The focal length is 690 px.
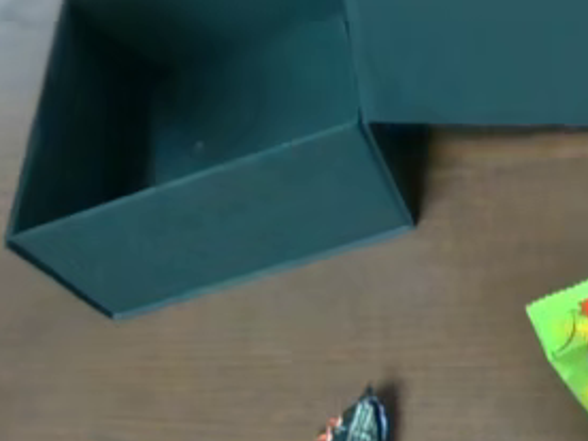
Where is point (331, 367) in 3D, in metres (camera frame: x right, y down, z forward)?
(0.018, 0.069, 0.324)

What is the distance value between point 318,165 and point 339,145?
0.01 meters

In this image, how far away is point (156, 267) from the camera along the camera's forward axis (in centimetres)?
36.6

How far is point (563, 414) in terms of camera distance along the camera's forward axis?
0.26 meters

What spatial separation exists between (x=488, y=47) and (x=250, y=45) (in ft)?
0.71

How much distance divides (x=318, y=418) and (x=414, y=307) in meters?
0.07

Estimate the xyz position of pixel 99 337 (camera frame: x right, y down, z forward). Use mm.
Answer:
(-104, 65, 400)

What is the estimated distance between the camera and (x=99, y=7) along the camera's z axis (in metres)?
0.47

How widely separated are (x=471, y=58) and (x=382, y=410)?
0.527 feet

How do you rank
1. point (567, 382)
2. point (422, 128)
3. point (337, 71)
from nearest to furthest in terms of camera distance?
point (567, 382) → point (422, 128) → point (337, 71)

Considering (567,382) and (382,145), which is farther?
(382,145)

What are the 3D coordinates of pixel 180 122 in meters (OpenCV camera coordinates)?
(-0.070, -0.063, 0.476)

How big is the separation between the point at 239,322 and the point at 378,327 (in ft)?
0.25

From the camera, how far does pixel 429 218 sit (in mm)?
347

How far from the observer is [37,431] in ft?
1.25

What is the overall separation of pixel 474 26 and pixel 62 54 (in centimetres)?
24.5

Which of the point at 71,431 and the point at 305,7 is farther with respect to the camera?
the point at 305,7

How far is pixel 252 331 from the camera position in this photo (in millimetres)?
356

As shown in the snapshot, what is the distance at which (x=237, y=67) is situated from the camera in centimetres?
48.5

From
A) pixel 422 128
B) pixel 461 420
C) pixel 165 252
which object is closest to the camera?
pixel 461 420

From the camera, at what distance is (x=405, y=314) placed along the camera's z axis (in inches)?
12.68

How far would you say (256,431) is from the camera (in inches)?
12.68
